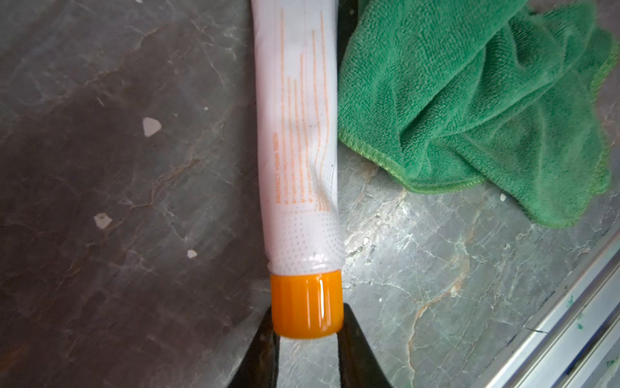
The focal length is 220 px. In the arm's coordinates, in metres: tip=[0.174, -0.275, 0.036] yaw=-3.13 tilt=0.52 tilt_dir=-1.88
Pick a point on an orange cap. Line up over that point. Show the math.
Orange cap: pixel (306, 298)
Where the gripper would land: (299, 289)
Gap right in the picture ≈ -0.004 m
Gap up in the picture ≈ 0.015 m (as if seen from straight overhead; perspective puts the point's pixel below the landing spot)
Picture right, in the arm's axes = (cos(yaw), sin(yaw)) = (cos(-3.13), sin(-3.13)) = (-1.000, -0.012)
Picture up, in the arm's axes = (-sin(yaw), cos(yaw)) = (0.012, -1.000)
Move = gap right × picture right + gap up × picture up = -0.004 × (-1.000, -0.012) + 0.015 × (0.012, -1.000) = (0.004, -0.015) m
Goal = tip + move = (0.174, -0.275) + (0.004, -0.015) = (0.178, -0.290) m
Length of the move = √(0.004² + (-0.015)²) = 0.016 m
Lined up already (within 0.02 m)? 0.016 < 0.02, so yes
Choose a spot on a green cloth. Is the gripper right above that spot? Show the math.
Green cloth: pixel (470, 81)
Where the gripper would land: (299, 289)
Gap right in the picture ≈ 0.090 m
Gap up in the picture ≈ 0.107 m
Picture right, in the arm's axes = (cos(yaw), sin(yaw)) = (cos(-3.13), sin(-3.13)) = (-1.000, -0.012)
Picture up, in the arm's axes = (-sin(yaw), cos(yaw)) = (0.012, -1.000)
Move = gap right × picture right + gap up × picture up = 0.090 × (-1.000, -0.012) + 0.107 × (0.012, -1.000) = (-0.089, -0.108) m
Goal = tip + move = (0.174, -0.275) + (-0.089, -0.108) = (0.085, -0.383) m
Length of the move = √((-0.089)² + (-0.108)²) = 0.140 m
Lined up (within 0.02 m)? 0.140 ≥ 0.02, so no
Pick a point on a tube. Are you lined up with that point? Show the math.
Tube: pixel (294, 25)
Where the gripper would land: (299, 289)
Gap right in the picture ≈ -0.006 m
Gap up in the picture ≈ 0.122 m
Picture right, in the arm's axes = (cos(yaw), sin(yaw)) = (cos(-3.13), sin(-3.13)) = (-1.000, -0.012)
Picture up, in the arm's axes = (-sin(yaw), cos(yaw)) = (0.012, -1.000)
Move = gap right × picture right + gap up × picture up = -0.006 × (-1.000, -0.012) + 0.122 × (0.012, -1.000) = (0.007, -0.122) m
Goal = tip + move = (0.174, -0.275) + (0.007, -0.122) = (0.181, -0.397) m
Length of the move = √(0.007² + (-0.122)²) = 0.122 m
Lined up (within 0.02 m)? 0.122 ≥ 0.02, so no
